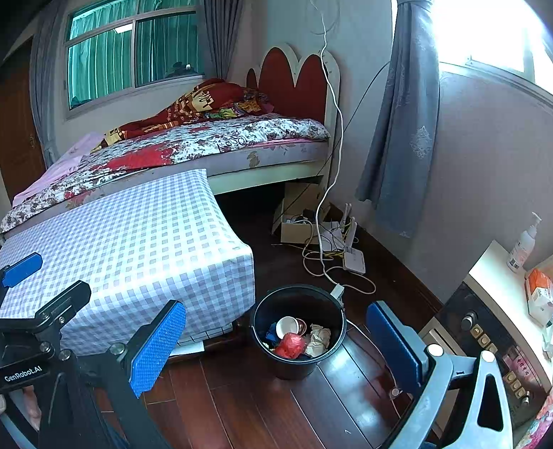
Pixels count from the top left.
Who is nearer to the camera, pixel (238,370) or pixel (319,113)?
Answer: Pixel (238,370)
Pixel (319,113) to pixel (146,156), how far?
Answer: About 35.6 inches
Which is nearer to the camera, would you say: pixel (321,197) or pixel (146,156)?
Answer: Pixel (146,156)
Determine the distance from pixel (427,308) to pixel (321,197).
Answer: About 31.9 inches
From the viewpoint of this shot, is pixel (312,260) under 20 inches away? Answer yes or no.
Answer: No
Am I right that pixel (427,308) is closer to the camera than pixel (139,366), or not? Answer yes or no.
Answer: No
